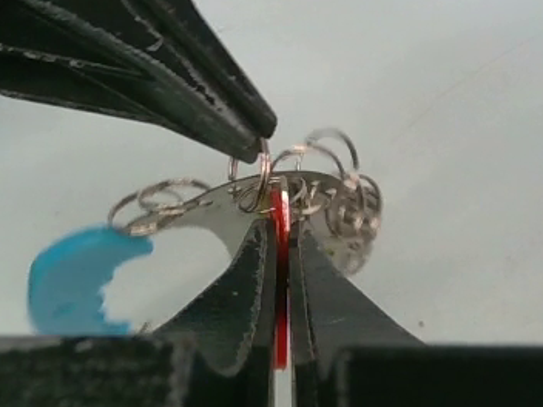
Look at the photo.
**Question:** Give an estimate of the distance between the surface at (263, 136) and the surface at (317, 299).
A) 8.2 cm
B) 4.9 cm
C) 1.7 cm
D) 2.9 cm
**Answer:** A

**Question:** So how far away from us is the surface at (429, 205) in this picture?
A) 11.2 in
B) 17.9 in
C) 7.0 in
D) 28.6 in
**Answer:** B

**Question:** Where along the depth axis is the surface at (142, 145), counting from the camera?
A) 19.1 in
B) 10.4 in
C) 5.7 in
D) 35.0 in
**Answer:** A

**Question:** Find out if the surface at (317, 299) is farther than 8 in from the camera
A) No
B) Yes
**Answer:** A

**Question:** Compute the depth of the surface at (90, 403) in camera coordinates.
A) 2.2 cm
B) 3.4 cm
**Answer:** B

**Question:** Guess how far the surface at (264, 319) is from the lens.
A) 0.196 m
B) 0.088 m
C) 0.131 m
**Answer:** B

